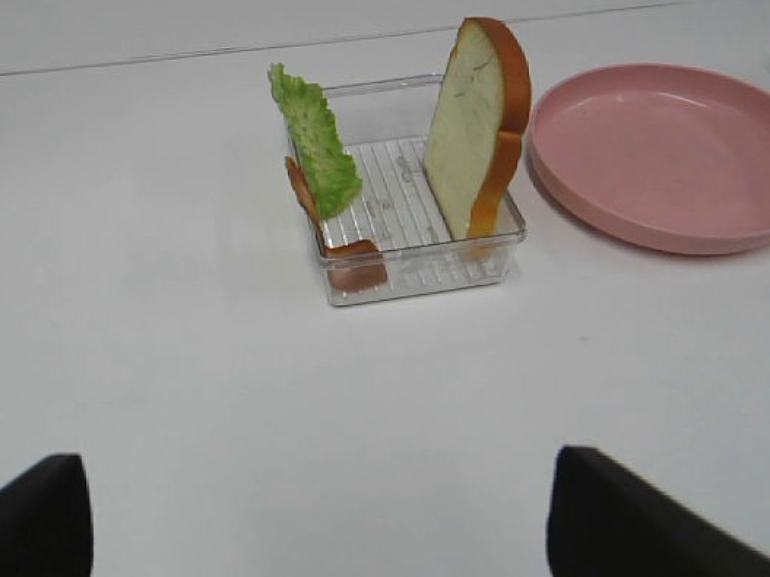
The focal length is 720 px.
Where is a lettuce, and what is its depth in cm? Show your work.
Position in the image: (330, 174)
Opposite edges: (293, 77), (344, 209)
Span in the image = √((344 - 293)² + (209 - 77)²) = 142 px
True span ≈ 10.1 cm
Depth = focal length · true span / span in the image = 720 · 10.1 / 142 = 51.2 cm
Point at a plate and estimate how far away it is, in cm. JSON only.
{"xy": [665, 157], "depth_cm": 56.7}
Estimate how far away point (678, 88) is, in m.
0.602
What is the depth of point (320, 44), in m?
0.706
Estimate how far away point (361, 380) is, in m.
0.440
